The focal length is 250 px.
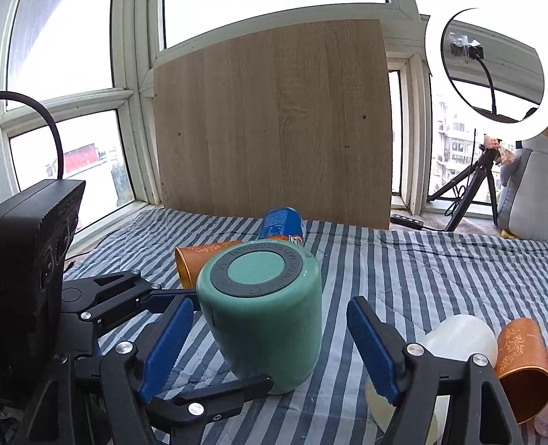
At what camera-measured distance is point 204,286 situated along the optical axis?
0.134m

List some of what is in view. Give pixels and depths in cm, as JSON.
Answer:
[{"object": "wooden board", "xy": [272, 124], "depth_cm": 45.0}, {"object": "white cup", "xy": [463, 339], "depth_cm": 11.6}]

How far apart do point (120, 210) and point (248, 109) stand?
1.598ft

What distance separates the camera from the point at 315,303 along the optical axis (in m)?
0.134

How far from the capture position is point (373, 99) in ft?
1.208

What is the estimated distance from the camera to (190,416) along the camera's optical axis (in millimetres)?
77

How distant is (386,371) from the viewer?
63mm

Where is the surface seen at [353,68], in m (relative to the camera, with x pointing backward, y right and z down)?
(-0.360, 0.142, -0.276)

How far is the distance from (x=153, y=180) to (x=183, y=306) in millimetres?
692

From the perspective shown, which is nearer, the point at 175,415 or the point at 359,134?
the point at 175,415

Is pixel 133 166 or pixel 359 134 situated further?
pixel 133 166

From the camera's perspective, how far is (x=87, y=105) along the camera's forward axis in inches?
17.58

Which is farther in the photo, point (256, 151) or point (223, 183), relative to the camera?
point (223, 183)

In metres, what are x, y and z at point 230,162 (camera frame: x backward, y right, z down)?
(-0.509, -0.093, -0.128)

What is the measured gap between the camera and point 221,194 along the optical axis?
1.775ft

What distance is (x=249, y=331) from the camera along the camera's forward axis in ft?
0.393

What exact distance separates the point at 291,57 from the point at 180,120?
0.299 metres

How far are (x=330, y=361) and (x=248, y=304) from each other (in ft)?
0.440
